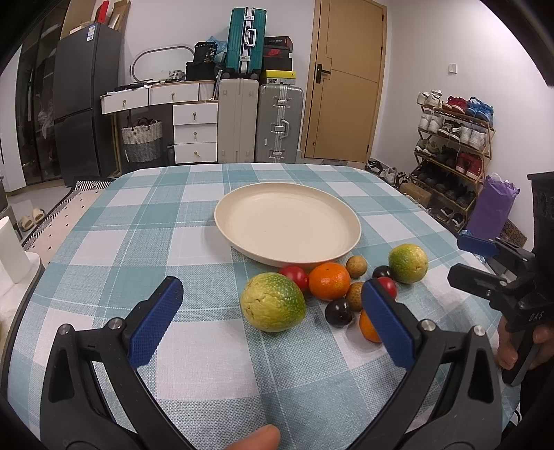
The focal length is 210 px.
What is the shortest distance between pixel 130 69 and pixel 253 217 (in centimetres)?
221.0

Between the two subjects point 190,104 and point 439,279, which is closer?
point 439,279

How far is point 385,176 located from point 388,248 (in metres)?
2.151

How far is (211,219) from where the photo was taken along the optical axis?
0.338 m

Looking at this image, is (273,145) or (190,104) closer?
(190,104)

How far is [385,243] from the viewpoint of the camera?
321 mm

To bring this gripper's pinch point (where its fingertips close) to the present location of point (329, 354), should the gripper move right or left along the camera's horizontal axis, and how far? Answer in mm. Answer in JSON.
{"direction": "right", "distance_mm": 55}

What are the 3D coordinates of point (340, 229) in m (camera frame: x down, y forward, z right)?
(0.020, 0.331, 0.112)

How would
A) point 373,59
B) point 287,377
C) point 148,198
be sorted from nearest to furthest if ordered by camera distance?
point 287,377 < point 148,198 < point 373,59

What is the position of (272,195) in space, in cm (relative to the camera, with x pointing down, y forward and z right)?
(-4.2, 40.2, 0.3)

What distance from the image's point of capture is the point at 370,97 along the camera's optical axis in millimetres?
2141

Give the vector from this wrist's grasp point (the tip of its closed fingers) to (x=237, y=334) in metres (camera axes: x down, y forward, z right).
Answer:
(0.076, 0.046, -0.032)

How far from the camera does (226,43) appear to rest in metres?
1.375

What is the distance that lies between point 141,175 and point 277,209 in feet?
1.218

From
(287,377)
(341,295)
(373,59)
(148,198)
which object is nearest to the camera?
(287,377)

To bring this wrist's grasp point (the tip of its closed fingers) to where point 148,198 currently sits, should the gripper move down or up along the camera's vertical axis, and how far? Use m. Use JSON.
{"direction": "up", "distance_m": 0.072}

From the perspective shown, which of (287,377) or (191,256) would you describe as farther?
(191,256)

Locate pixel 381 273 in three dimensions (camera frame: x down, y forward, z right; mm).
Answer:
(70, 235, 138)

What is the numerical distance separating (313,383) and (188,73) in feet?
6.319

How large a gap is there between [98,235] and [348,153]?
2.747 metres

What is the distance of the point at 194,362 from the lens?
14.4 centimetres

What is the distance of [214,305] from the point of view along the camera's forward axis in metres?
0.203

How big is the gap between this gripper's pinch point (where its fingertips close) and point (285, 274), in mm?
91

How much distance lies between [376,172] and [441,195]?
1012 millimetres

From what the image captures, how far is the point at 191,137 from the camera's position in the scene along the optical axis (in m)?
1.621

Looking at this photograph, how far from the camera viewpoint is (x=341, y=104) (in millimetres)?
2149

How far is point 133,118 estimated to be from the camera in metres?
1.509
